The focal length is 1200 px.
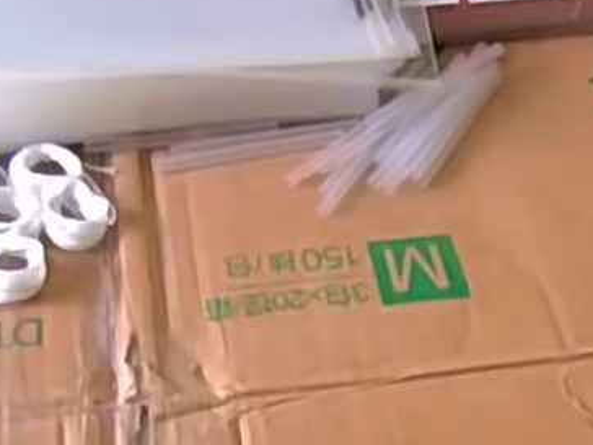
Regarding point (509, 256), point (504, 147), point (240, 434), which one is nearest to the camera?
point (240, 434)

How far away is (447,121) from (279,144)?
0.237 ft

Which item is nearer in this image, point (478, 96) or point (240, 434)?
point (240, 434)

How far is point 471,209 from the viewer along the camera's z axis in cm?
48.0

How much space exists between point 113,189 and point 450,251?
138 mm

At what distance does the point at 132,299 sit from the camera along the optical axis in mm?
447

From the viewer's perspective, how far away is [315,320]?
0.44 m

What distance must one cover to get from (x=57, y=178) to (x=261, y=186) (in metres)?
0.08

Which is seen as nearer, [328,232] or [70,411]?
[70,411]

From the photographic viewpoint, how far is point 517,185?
1.613 feet

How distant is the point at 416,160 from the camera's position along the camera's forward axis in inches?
19.50

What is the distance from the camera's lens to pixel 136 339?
0.43 meters

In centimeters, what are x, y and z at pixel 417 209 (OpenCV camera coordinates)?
(4.8, -0.5, 47.9)

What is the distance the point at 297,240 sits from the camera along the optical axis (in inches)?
18.36

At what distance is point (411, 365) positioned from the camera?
42.4 cm

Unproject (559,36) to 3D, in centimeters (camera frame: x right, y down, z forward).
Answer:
(12.3, -8.7, 56.2)

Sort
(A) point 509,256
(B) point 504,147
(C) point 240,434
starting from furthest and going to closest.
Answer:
(B) point 504,147 > (A) point 509,256 > (C) point 240,434

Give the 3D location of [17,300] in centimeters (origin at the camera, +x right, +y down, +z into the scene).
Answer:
(-10.3, 2.9, 44.6)

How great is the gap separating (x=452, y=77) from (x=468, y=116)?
2.1 centimetres

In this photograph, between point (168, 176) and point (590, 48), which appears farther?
point (590, 48)

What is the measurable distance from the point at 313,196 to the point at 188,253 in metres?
0.06

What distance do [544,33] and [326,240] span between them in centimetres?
16.8

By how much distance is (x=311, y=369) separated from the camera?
423 mm
